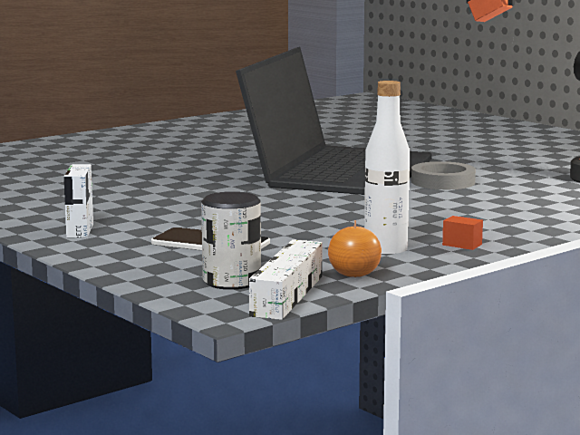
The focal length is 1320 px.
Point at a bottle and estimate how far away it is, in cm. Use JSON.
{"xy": [388, 174], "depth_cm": 176.7}
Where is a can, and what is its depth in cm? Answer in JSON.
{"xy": [230, 239], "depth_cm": 162.1}
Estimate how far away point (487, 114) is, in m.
2.829
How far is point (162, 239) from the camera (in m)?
1.835
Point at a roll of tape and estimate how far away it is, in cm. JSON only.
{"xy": [443, 175], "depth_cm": 215.3}
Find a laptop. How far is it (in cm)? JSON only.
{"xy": [298, 130], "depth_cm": 233.4}
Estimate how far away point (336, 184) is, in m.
2.144
